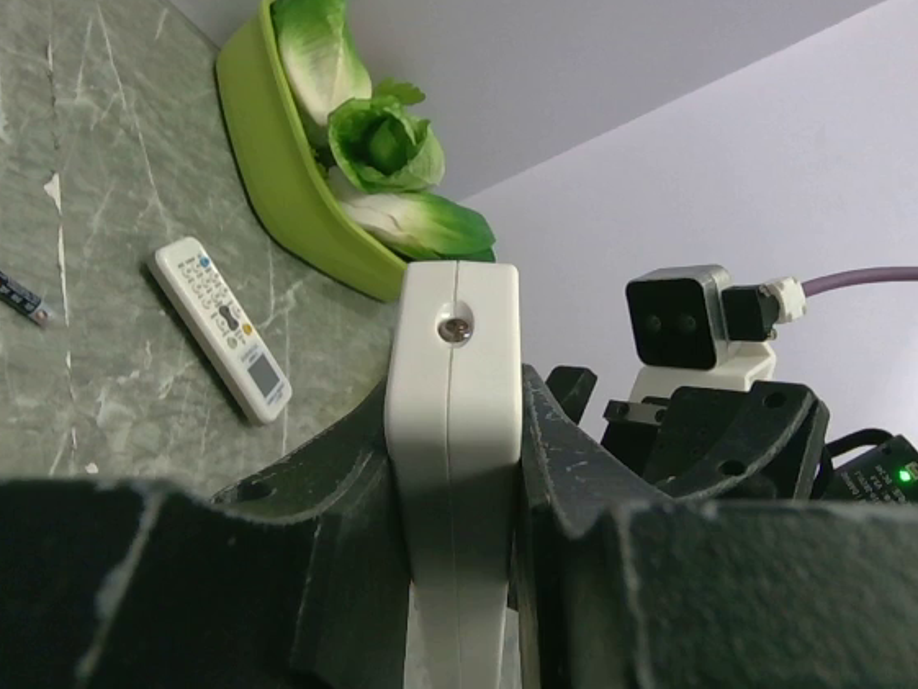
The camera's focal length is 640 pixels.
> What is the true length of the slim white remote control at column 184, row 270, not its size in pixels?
around 0.130 m
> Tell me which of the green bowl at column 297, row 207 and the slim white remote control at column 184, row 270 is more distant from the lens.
The more distant is the green bowl.
